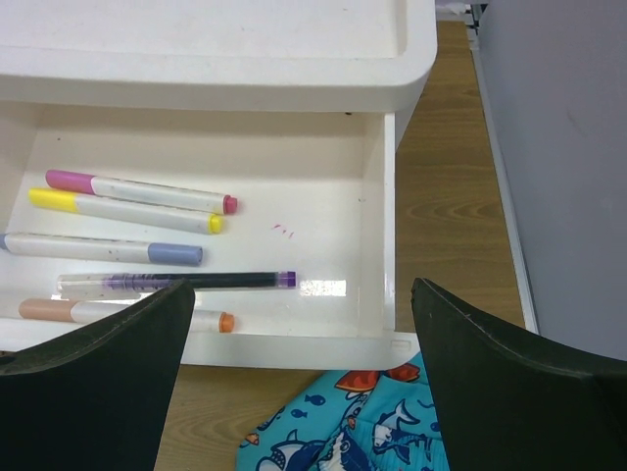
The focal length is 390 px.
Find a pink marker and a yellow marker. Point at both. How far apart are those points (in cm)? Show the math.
Pink marker: pixel (127, 190), depth ≈ 24.3 cm
Yellow marker: pixel (151, 215), depth ≈ 24.0 cm
Difference across the image ≈ 2.3 cm
Depth difference = 24.3 - 24.0 = 0.3 cm
Total distance = √(difference across the image² + depth difference²) = √(2.3² + 0.3²) = 2.3 cm
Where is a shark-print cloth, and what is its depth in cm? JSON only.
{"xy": [356, 421], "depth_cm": 34.8}
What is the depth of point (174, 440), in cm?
34.8
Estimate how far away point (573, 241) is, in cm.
40.6
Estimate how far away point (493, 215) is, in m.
0.444
